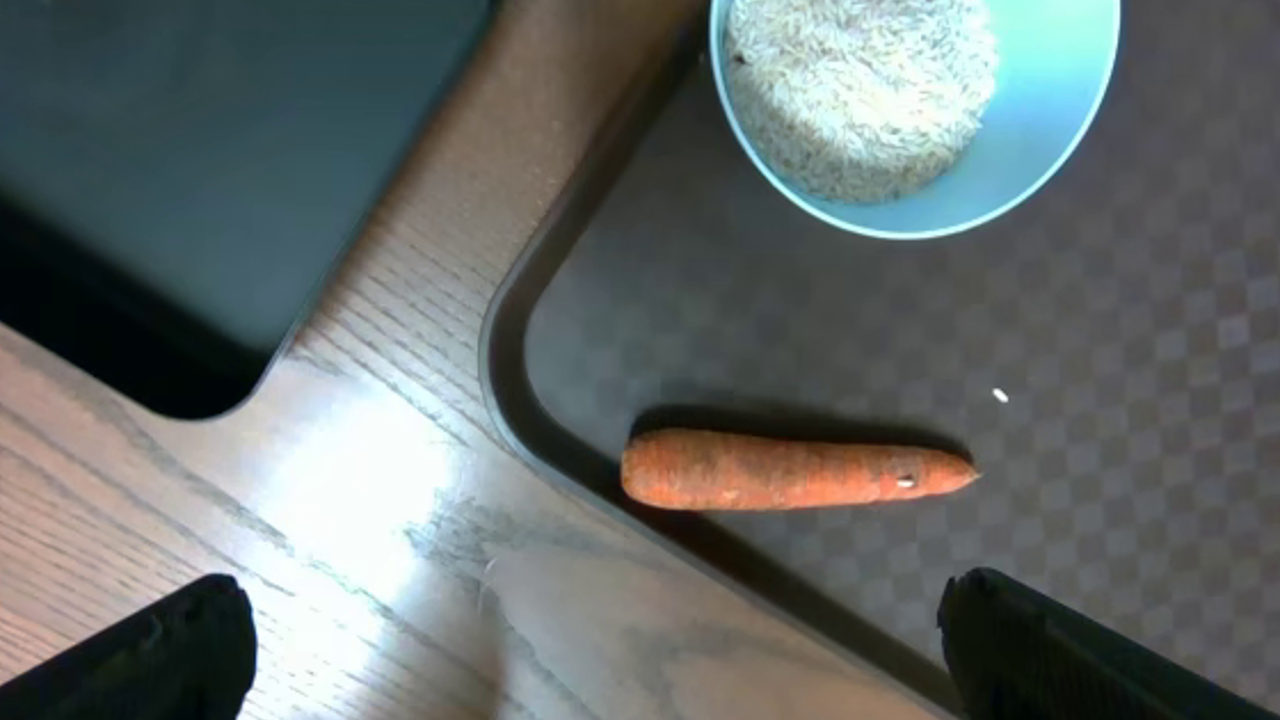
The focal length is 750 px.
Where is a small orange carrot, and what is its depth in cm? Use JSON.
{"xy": [691, 467], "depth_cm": 25.2}
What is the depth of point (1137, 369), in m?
0.281
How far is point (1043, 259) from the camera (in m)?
0.272
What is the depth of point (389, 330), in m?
0.270
